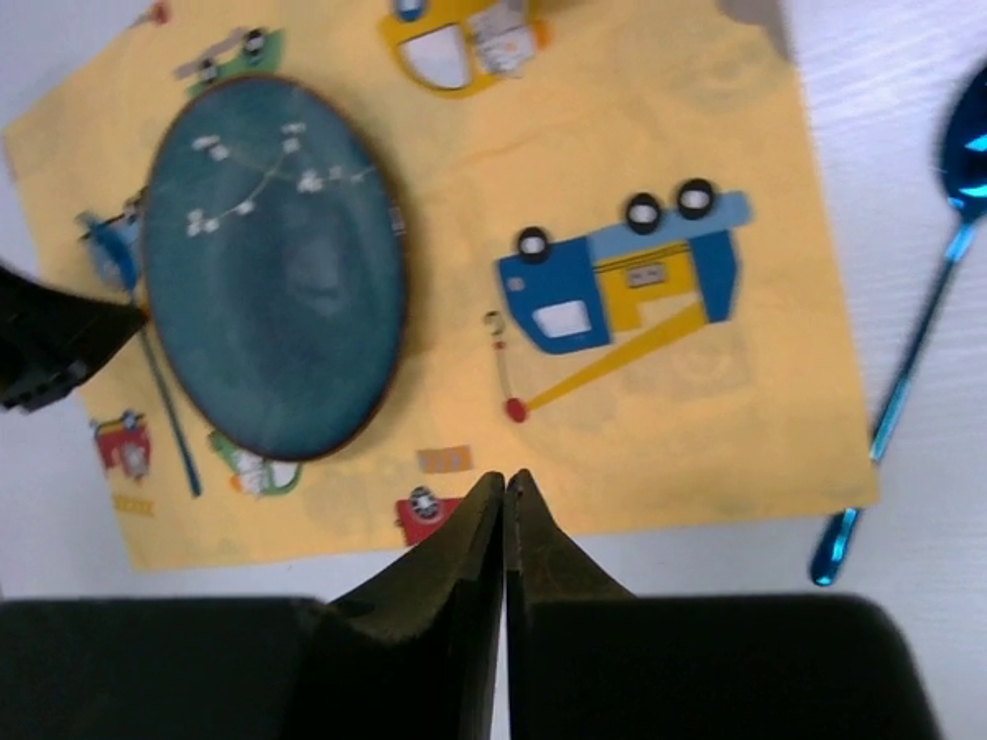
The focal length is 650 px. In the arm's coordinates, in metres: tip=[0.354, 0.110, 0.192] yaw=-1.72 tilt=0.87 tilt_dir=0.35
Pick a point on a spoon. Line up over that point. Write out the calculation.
Spoon: at (931, 311)
Spot straight below the gripper: (697, 398)
Error right in the image: about 0.087 m
Error up in the image: about 0.036 m
Image right, in the arm's axes = (cos(yaw), sin(yaw)) = (cos(-1.72), sin(-1.72)) = (-0.149, -0.989)
Image up, in the arm's axes = (-sin(yaw), cos(yaw)) = (0.989, -0.149)
Move = error right * image right + error up * image up = 0.087 * (-0.149, -0.989) + 0.036 * (0.989, -0.149) = (0.023, -0.091) m
New position = tip + move = (0.354, 0.110) + (0.023, -0.091) = (0.377, 0.019) m
Distance to move = sqrt(0.023^2 + (-0.091)^2) = 0.094 m
Lined up before moving (within 0.02 m)? 0.094 >= 0.02, so no
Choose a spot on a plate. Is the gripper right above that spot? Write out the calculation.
Plate: at (272, 272)
Spot straight below the gripper: (697, 398)
Error right in the image: about -0.251 m
Error up in the image: about 0.063 m
Image right, in the arm's axes = (cos(yaw), sin(yaw)) = (cos(-1.72), sin(-1.72)) = (-0.149, -0.989)
Image up, in the arm's axes = (-sin(yaw), cos(yaw)) = (0.989, -0.149)
Move = error right * image right + error up * image up = -0.251 * (-0.149, -0.989) + 0.063 * (0.989, -0.149) = (0.100, 0.239) m
New position = tip + move = (0.354, 0.110) + (0.100, 0.239) = (0.454, 0.349) m
Distance to move = sqrt(0.100^2 + 0.239^2) = 0.259 m
Lined up (within 0.02 m)? 0.259 >= 0.02, so no
